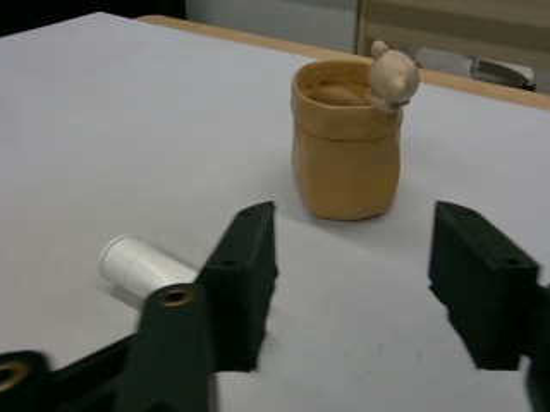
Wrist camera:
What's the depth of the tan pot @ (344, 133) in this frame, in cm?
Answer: 20 centimeters.
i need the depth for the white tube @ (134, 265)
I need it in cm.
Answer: 18 centimeters.
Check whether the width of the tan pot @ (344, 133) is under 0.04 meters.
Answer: No.
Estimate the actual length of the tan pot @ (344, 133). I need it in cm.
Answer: 11 centimeters.
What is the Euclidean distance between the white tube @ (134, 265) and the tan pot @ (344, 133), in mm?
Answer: 127 millimeters.
